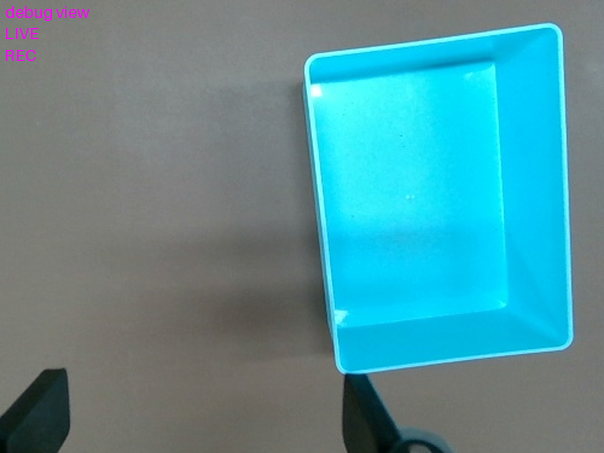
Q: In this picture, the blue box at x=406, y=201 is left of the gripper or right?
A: Right, that's it.
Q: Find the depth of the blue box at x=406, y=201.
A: Around 549 millimeters.
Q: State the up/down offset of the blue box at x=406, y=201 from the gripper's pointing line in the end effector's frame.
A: Move 31 millimeters up.
